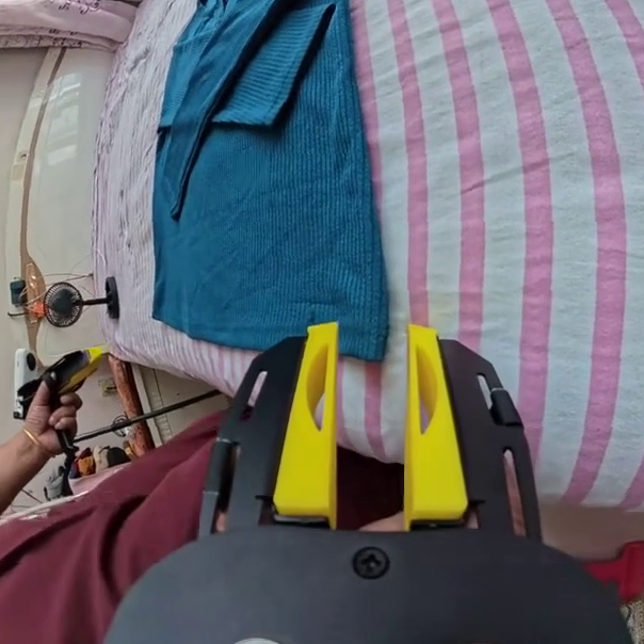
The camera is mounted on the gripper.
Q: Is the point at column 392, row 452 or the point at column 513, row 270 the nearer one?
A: the point at column 513, row 270
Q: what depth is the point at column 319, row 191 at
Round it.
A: 25 cm
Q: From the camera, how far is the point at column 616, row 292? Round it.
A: 10 cm
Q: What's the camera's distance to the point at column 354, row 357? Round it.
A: 23 cm
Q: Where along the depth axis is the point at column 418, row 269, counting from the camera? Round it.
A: 19 cm
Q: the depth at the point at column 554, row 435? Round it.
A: 13 cm
